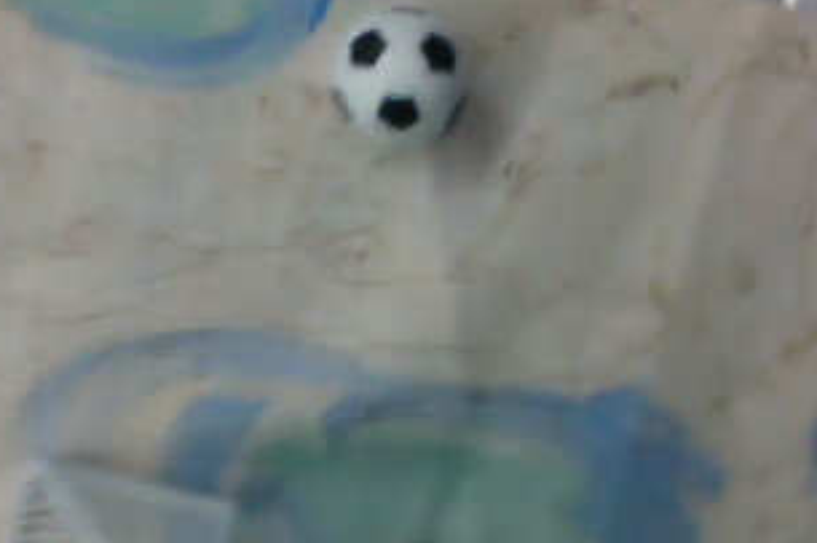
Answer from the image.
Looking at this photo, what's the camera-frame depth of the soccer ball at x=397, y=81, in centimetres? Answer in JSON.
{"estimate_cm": 29.0}

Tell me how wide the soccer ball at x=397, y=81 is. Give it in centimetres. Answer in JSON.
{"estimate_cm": 3.1}

